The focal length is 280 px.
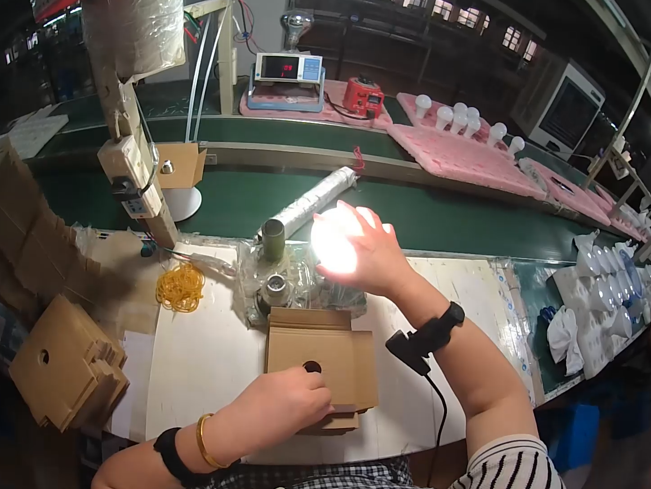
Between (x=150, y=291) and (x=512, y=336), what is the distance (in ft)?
2.56

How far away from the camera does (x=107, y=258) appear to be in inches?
17.66

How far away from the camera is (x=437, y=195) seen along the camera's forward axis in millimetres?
777

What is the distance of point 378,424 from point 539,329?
0.49 metres

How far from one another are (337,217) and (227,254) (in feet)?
0.81

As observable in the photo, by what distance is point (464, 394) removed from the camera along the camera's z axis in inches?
10.56

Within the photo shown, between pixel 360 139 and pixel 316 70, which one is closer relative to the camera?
pixel 316 70

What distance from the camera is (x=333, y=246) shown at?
1.227ft

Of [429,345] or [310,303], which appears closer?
[429,345]

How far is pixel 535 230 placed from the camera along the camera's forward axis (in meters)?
0.80

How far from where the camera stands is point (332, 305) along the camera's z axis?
1.551 feet

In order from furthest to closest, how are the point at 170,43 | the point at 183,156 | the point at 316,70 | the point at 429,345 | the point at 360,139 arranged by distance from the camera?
1. the point at 360,139
2. the point at 316,70
3. the point at 183,156
4. the point at 429,345
5. the point at 170,43

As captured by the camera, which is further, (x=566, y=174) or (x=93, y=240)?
(x=566, y=174)

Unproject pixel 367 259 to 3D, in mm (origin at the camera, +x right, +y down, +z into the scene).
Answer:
(54, 19, 353)

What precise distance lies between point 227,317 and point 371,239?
0.897 feet

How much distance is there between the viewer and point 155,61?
19.3 centimetres

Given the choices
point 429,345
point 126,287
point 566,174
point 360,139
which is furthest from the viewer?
point 566,174

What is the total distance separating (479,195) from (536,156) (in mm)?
1108

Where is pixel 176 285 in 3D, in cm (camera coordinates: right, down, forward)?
(-26.8, 7.4, 44.3)

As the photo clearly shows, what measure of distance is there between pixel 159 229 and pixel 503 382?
56.8 cm

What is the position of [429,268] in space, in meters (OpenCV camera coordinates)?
(0.232, 0.054, 0.585)

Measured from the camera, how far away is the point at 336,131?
0.93 metres

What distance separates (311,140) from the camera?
938 mm
